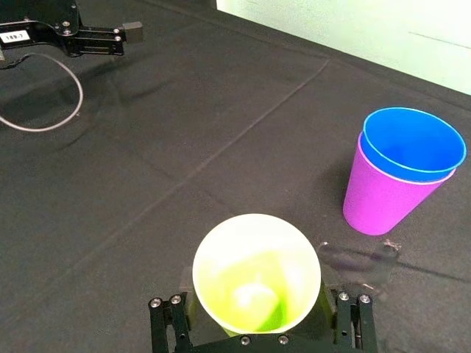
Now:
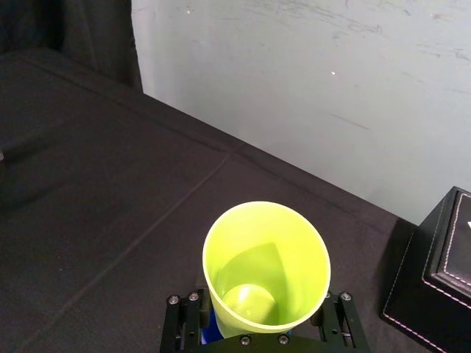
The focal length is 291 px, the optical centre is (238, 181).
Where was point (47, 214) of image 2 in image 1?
[162, 103]
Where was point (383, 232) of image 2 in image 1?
out of view
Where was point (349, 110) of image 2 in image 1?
[451, 28]
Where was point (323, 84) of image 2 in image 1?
out of view
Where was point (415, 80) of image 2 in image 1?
out of view
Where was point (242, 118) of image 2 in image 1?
hidden
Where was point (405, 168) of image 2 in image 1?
out of view
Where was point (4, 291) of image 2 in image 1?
[139, 157]
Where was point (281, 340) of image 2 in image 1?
on the gripper
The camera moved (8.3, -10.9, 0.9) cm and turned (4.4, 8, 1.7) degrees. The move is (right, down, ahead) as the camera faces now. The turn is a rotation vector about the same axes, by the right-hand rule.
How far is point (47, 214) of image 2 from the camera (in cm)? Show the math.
In image 1: (162, 103)
Lens distortion: small
Without the rotation = (162, 103) rotated by (-4.4, -8, -1.7) degrees = (116, 126)
Parallax in y = 126 - 214 = -88 px
Pixels from centre = 126 - 181 = -55 px
Depth = (focal length * move down - pixels from centre * move ahead) / parallax = (291 * (-10.9) - (-55) * 0.9) / (-88) = (-3171.9 - (-49.5)) / (-88) = -3122.4 / (-88) = 35.5 cm
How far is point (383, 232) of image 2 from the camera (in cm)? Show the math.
In image 1: out of view, so can't triangulate
Depth ≈ 36.9 cm
